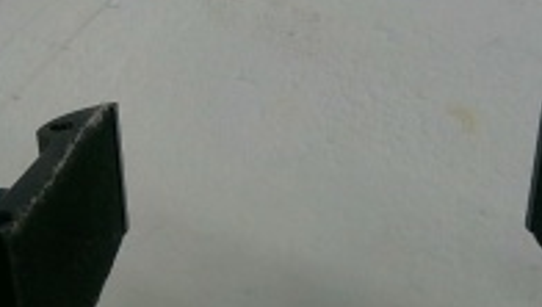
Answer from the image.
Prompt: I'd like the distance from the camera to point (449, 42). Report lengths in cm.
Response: 18.4

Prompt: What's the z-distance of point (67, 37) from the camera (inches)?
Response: 7.8

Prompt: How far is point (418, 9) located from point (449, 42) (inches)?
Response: 0.7

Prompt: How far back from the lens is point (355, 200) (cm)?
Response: 15.3

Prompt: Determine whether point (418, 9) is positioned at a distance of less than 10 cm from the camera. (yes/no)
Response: no

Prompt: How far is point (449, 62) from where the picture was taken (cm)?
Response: 18.0

